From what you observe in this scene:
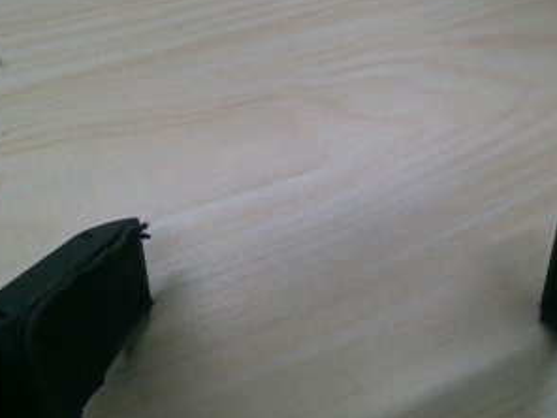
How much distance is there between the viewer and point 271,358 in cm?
9.2

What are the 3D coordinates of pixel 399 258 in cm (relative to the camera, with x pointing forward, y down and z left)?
(10.0, 1.3, -3.1)

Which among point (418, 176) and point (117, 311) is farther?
point (418, 176)

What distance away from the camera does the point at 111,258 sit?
0.076 metres

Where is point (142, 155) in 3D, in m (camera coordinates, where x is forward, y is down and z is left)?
(0.119, -0.015, 0.038)

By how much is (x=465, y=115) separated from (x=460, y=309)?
0.192 feet

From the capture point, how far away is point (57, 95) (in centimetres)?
13.2

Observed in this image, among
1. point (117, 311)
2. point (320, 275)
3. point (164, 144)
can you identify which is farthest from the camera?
point (164, 144)

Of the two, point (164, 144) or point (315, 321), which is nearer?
point (315, 321)

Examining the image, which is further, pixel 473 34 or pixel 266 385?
pixel 473 34

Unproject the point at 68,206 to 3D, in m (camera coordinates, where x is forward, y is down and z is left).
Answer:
(0.114, -0.001, 0.056)

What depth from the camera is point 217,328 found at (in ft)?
0.316

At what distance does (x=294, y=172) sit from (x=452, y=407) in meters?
0.069

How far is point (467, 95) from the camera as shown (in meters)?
0.121

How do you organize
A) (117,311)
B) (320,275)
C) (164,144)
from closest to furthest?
(117,311) < (320,275) < (164,144)

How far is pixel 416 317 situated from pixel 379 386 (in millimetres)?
18

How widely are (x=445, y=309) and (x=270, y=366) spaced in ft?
0.141

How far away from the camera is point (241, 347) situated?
9.4cm

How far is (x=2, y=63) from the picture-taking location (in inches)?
5.49

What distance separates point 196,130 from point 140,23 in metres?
0.052

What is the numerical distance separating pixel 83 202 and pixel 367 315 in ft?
0.263

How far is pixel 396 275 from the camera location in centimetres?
9.8

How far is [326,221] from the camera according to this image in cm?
10.6
